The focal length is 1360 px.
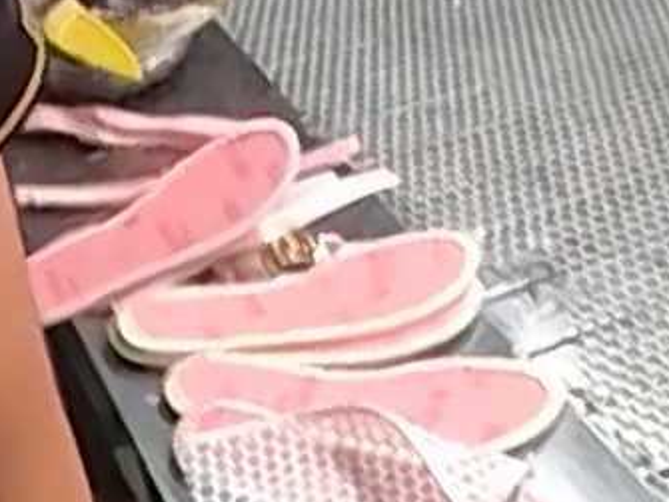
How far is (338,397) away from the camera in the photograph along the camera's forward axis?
0.865 m

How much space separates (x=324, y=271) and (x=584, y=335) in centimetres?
19.1

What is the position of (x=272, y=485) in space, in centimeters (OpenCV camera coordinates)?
(-3.5, 13.5, 81.5)

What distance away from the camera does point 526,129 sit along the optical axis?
1.216 metres

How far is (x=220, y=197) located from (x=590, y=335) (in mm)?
277

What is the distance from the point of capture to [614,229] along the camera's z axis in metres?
1.040

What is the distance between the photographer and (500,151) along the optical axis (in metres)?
1.187

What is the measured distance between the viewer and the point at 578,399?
2.911 ft

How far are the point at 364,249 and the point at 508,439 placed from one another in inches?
8.52

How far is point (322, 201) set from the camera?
1.061 meters

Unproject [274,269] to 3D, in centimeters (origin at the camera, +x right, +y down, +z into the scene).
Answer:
(-4.2, 1.2, 97.4)

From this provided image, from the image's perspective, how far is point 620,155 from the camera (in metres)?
1.143

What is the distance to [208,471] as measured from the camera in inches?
32.35

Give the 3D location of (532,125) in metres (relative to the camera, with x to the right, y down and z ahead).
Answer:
(0.179, -0.113, 1.220)

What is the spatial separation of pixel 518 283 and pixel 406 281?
0.087 metres

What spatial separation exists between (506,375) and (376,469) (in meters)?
0.117

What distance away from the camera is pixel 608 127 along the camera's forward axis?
1181 mm
